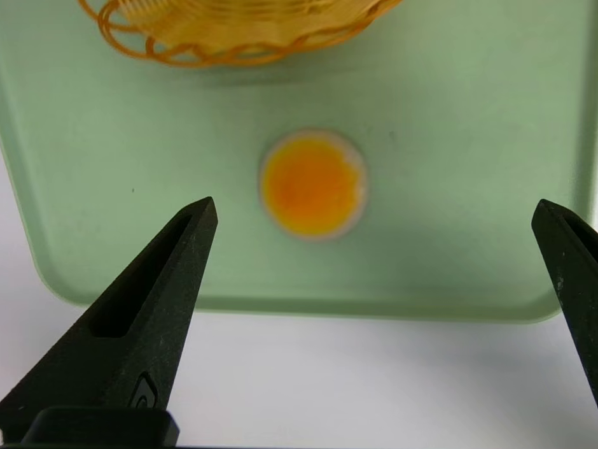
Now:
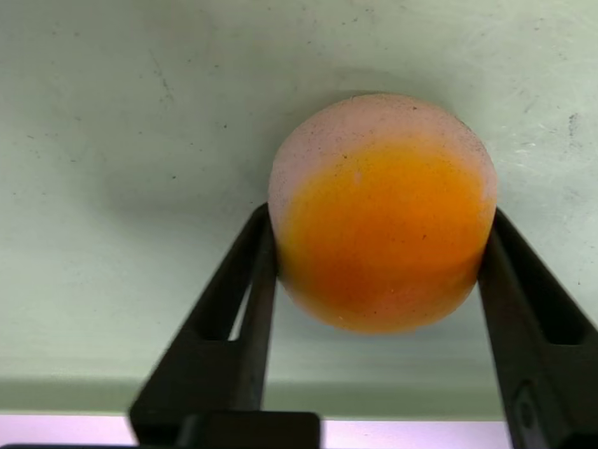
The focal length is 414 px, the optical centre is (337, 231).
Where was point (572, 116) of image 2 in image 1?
[390, 132]
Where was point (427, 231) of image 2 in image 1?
[309, 175]
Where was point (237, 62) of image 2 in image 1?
[245, 120]
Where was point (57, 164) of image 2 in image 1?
[172, 168]
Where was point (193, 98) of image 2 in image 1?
[228, 136]
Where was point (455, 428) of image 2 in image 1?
[382, 342]
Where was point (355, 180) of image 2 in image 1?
[281, 156]
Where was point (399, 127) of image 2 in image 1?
[300, 136]
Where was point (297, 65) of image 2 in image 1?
[268, 119]
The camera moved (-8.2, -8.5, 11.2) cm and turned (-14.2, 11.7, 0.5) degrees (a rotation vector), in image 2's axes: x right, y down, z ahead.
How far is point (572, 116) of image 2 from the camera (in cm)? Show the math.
In image 1: (390, 132)
Lens distortion: small
Corrected for the turn = (390, 132) rotated by (14.2, -11.7, -0.5) degrees = (304, 15)
Parallax in x = 304 - 572 = -268 px
Pixels from centre = 304 - 337 = -33 px
Depth = (focal length * move right - pixels from centre * move ahead) / parallax = (414 * (-8.2) - (-33) * 11.2) / (-268) = (-3394.8 - (-369.6)) / (-268) = -3025.2 / (-268) = 11.3 cm
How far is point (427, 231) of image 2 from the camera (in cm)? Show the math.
In image 1: (309, 175)
Lens distortion: small
Corrected for the turn = (309, 175) rotated by (14.2, -11.7, -0.5) degrees = (215, 61)
Parallax in x = 215 - 427 = -212 px
Pixels from centre = 215 - 337 = -122 px
Depth = (focal length * move right - pixels from centre * move ahead) / parallax = (414 * (-8.2) - (-122) * 11.2) / (-212) = (-3394.8 - (-1366.4)) / (-212) = -2028.4 / (-212) = 9.6 cm
